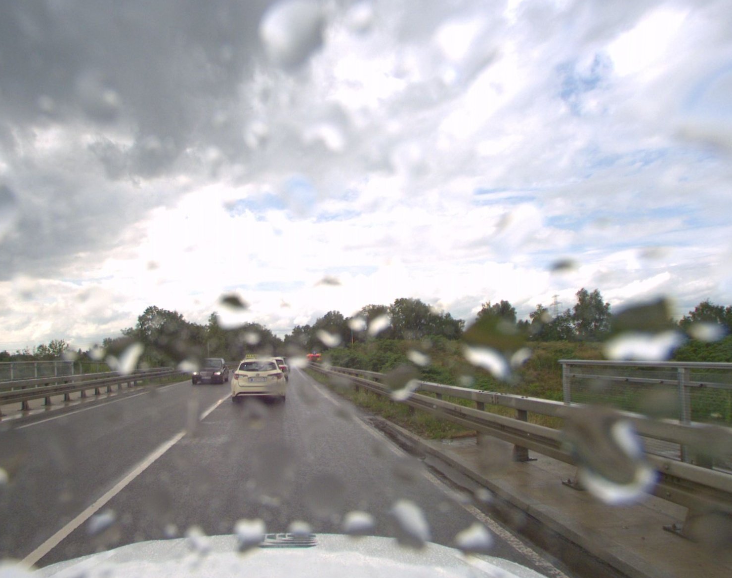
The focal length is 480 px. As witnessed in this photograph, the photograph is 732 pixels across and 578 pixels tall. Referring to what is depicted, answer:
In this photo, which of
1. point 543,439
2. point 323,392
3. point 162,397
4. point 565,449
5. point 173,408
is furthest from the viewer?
point 323,392

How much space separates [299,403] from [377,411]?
3248 mm

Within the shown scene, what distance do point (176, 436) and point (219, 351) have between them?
6809 cm

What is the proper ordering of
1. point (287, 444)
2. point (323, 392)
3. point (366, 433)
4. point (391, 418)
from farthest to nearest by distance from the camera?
point (323, 392), point (391, 418), point (366, 433), point (287, 444)

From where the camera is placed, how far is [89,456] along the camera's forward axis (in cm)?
661

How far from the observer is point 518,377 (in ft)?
260

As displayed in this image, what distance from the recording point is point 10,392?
33.5 ft

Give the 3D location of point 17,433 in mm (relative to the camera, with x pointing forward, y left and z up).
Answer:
(8296, 6996, -2837)

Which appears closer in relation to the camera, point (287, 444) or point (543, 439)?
point (543, 439)

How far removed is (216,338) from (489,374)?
140ft

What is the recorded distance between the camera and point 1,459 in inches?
237

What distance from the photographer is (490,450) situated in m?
7.11

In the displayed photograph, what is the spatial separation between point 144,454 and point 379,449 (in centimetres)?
379

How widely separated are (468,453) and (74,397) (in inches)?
560

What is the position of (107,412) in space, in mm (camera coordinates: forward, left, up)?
(11940, 7116, -3333)

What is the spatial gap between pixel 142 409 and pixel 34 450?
19.8 feet

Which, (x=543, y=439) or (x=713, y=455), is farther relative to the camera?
(x=543, y=439)

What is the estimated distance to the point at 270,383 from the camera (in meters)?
14.3

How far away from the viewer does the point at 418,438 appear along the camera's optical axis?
27.6 feet

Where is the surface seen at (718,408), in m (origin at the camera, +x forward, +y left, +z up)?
(8.17, -5.15, -1.83)

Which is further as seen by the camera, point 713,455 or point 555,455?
point 555,455

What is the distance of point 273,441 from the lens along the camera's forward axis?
26.8ft

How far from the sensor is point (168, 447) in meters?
7.37
